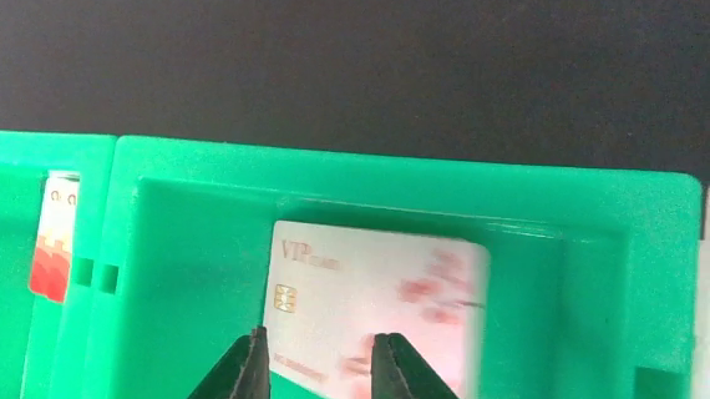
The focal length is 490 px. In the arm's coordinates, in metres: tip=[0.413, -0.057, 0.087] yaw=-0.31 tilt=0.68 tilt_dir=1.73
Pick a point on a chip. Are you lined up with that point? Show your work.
Chip: pixel (285, 297)
Going straight down, the gripper lands at: (388, 321)
Error right in the image ≈ -0.037 m
Error up in the image ≈ 0.006 m
Image right, in the arm's axes = (cos(yaw), sin(yaw)) = (cos(-0.31), sin(-0.31)) = (0.952, -0.305)
Image up, in the arm's axes = (-sin(yaw), cos(yaw)) = (0.305, 0.952)
Move = error right × image right + error up × image up = -0.037 × (0.952, -0.305) + 0.006 × (0.305, 0.952) = (-0.033, 0.017) m
Goal = tip + move = (0.413, -0.057) + (-0.033, 0.017) = (0.380, -0.040) m
Distance to move = √((-0.033)² + 0.017²) = 0.037 m
Lined up (within 0.02 m)? 0.037 ≥ 0.02, so no
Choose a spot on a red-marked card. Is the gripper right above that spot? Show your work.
Red-marked card: pixel (55, 238)
Going straight down, the gripper lands at: (388, 321)
Error right in the image ≈ -0.153 m
Error up in the image ≈ 0.030 m
Image right, in the arm's axes = (cos(yaw), sin(yaw)) = (cos(-0.31), sin(-0.31)) = (0.952, -0.305)
Image up, in the arm's axes = (-sin(yaw), cos(yaw)) = (0.305, 0.952)
Move = error right × image right + error up × image up = -0.153 × (0.952, -0.305) + 0.030 × (0.305, 0.952) = (-0.137, 0.075) m
Goal = tip + move = (0.413, -0.057) + (-0.137, 0.075) = (0.276, 0.018) m
Distance to move = √((-0.137)² + 0.075²) = 0.156 m
Lined up (within 0.02 m)? 0.156 ≥ 0.02, so no
